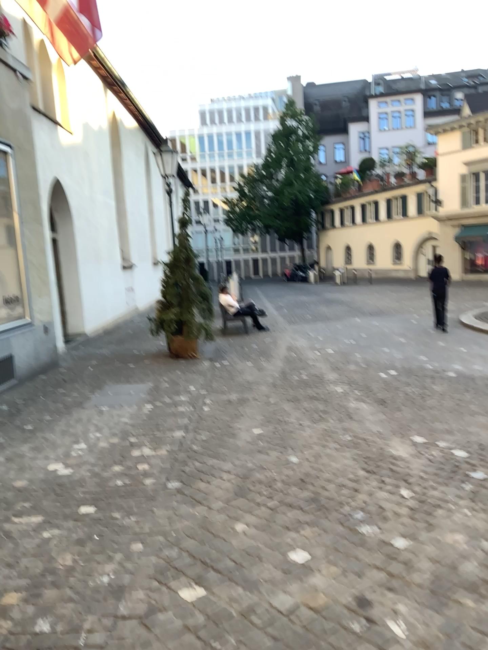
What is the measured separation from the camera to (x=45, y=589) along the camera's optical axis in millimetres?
2646

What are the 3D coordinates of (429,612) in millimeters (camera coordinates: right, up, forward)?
(783, -1235, 2270)

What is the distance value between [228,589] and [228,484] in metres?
1.37

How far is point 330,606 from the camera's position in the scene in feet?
7.75

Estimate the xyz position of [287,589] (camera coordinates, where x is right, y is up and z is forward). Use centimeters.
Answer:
(21, -127, 253)

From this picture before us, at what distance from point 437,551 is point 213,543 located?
1.19m

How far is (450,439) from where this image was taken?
4504 mm

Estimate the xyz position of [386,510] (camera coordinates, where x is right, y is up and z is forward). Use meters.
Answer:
(0.87, -1.17, 3.29)

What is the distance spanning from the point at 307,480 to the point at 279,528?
77 centimetres

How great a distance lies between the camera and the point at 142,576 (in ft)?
8.91

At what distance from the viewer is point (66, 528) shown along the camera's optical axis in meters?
3.35

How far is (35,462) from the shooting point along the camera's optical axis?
4707 mm

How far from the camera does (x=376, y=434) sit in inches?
189

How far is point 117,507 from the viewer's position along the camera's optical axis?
362 centimetres

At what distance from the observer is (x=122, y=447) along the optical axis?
16.3ft
